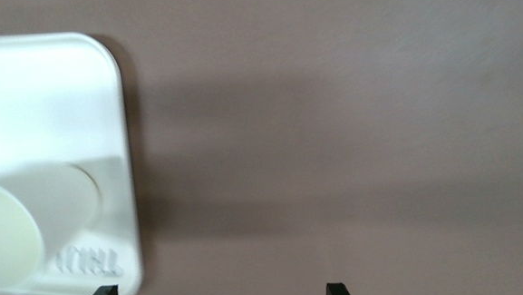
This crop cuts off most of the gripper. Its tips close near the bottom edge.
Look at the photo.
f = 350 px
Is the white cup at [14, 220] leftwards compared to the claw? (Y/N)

Y

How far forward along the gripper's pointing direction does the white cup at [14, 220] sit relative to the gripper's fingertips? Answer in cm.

9.9 cm

